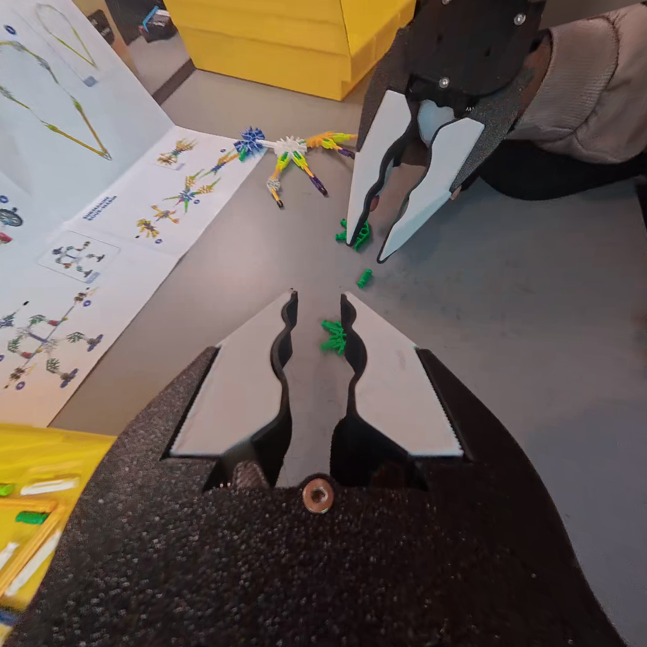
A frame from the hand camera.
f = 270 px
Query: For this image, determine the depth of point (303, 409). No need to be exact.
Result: 19 centimetres.
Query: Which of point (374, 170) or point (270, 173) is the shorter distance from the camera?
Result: Point (374, 170).
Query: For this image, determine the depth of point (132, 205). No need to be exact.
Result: 30 centimetres.
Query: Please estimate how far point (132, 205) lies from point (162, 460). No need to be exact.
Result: 34 centimetres.
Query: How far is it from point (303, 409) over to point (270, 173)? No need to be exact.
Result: 26 centimetres.
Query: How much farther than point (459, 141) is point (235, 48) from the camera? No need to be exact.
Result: 20 centimetres.
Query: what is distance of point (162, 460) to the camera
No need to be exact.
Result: 6 centimetres.
